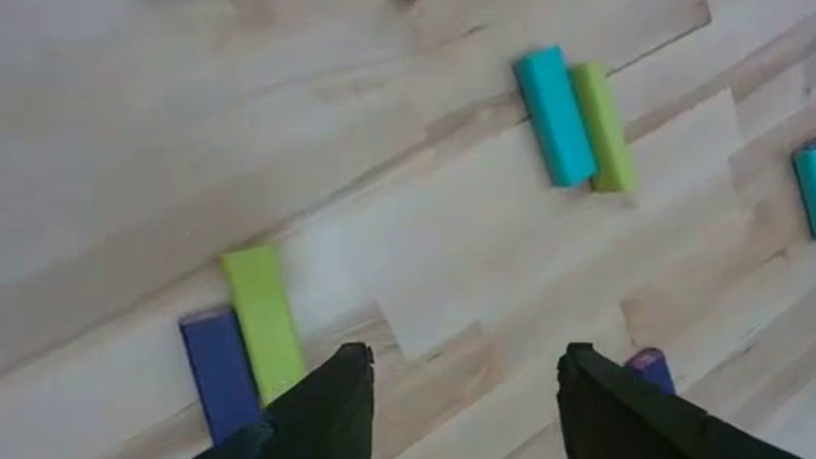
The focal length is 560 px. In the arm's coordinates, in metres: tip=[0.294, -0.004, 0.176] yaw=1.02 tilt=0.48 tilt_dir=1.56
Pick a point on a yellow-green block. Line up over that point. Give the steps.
Yellow-green block: pixel (250, 265)
Where the gripper would land: (284, 270)
Gap right in the image: about -0.018 m
Gap up in the image: about 0.004 m
Image right, in the arm's axes = (cos(yaw), sin(yaw)) = (cos(1.02), sin(1.02)) = (0.523, 0.852)
Image up, in the arm's axes = (-sin(yaw), cos(yaw)) = (-0.852, 0.523)
Move = gap right * image right + gap up * image up = -0.018 * (0.523, 0.852) + 0.004 * (-0.852, 0.523) = (-0.013, -0.013) m
Target = tip + move = (0.294, -0.004) + (-0.013, -0.013) = (0.281, -0.017) m
Distance to move = sqrt((-0.013)^2 + (-0.013)^2) = 0.018 m
Lined up already (within 0.02 m)? 0.018 < 0.02, so yes
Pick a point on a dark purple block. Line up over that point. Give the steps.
Dark purple block: pixel (216, 357)
Where the gripper would land: (284, 270)
Gap right in the image: about -0.035 m
Gap up in the image: about -0.037 m
Image right, in the arm's axes = (cos(yaw), sin(yaw)) = (cos(1.02), sin(1.02)) = (0.523, 0.852)
Image up, in the arm's axes = (-sin(yaw), cos(yaw)) = (-0.852, 0.523)
Move = gap right * image right + gap up * image up = -0.035 * (0.523, 0.852) + (-0.037) * (-0.852, 0.523) = (0.013, -0.049) m
Target = tip + move = (0.294, -0.004) + (0.013, -0.049) = (0.307, -0.053) m
Distance to move = sqrt(0.013^2 + (-0.049)^2) = 0.051 m
Lined up already (within 0.02 m)? 0.051 >= 0.02, so no
